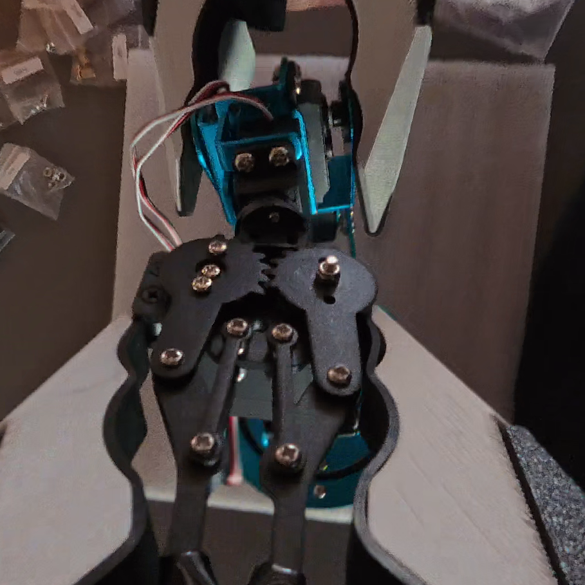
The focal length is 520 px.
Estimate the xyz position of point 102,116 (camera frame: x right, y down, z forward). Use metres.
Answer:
(-0.138, -0.121, 0.381)

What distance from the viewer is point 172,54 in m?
0.201

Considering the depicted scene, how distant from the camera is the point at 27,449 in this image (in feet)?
0.263

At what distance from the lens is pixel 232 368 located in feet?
0.351

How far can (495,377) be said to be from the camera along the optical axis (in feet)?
1.148

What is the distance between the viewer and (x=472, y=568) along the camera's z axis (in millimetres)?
65

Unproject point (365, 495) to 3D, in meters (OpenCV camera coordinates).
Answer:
(0.011, 0.031, 0.076)

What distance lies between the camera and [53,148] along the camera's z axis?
0.381m

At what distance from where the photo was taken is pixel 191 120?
0.199m

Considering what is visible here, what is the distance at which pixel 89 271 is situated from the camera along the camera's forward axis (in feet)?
1.219

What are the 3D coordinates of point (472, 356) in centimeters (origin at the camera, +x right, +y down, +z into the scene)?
(11.8, 4.7, 35.1)

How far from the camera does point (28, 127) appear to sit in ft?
1.259
